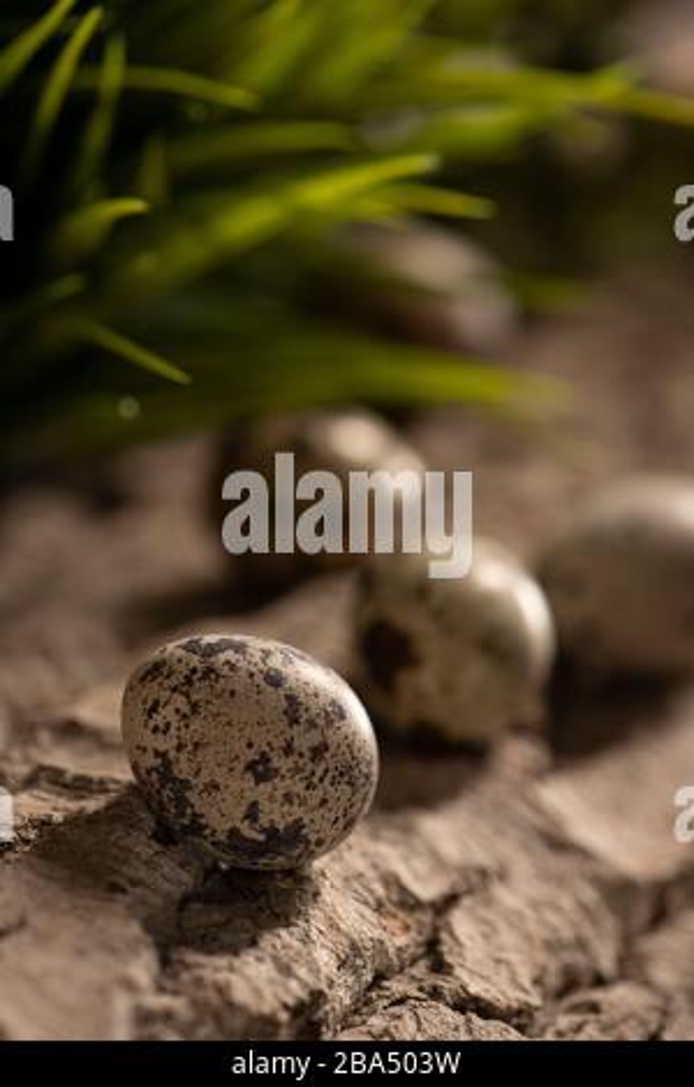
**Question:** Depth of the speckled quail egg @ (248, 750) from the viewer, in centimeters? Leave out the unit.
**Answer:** 27.6

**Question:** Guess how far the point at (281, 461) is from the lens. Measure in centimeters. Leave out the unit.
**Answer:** 37.6

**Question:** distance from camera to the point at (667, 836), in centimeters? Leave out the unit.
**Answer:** 33.4

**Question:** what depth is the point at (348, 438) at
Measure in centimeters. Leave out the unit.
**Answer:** 37.7

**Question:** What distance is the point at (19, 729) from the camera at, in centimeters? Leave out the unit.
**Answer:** 31.8

